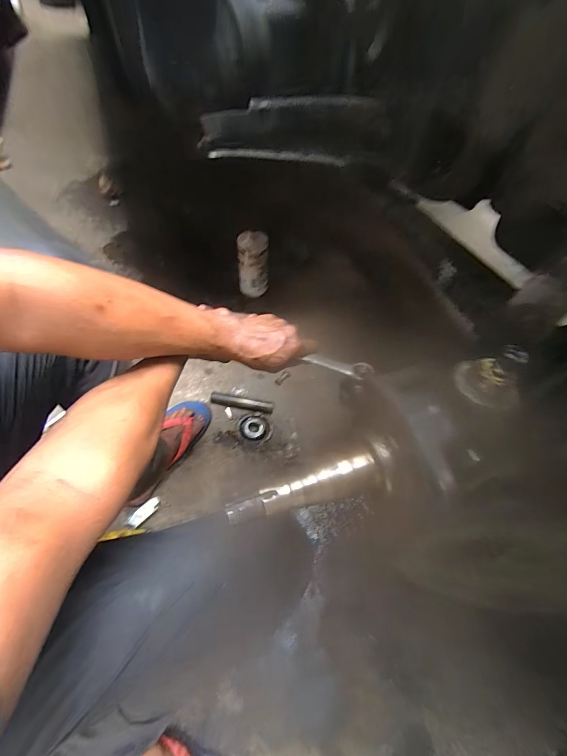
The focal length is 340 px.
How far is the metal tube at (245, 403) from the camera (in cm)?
84.7
